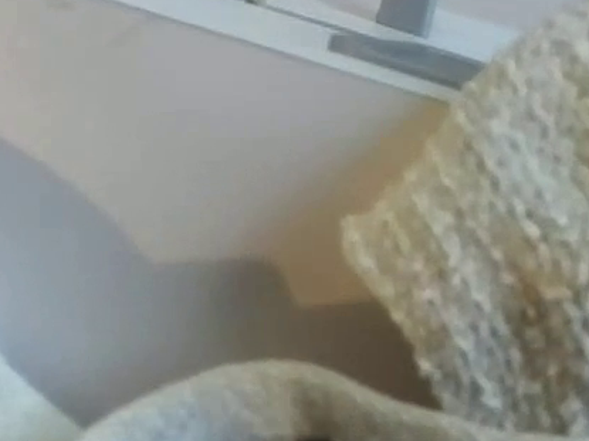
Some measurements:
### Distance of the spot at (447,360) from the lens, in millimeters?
From where the picture was taken, the spot at (447,360) is about 128 mm away.

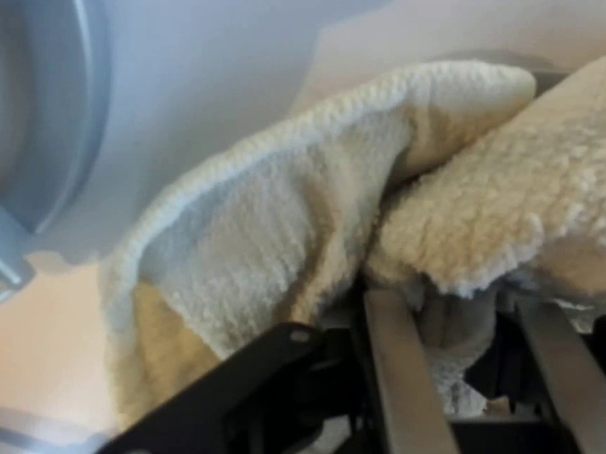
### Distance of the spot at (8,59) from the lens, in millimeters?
From where the picture was taken, the spot at (8,59) is about 121 mm away.

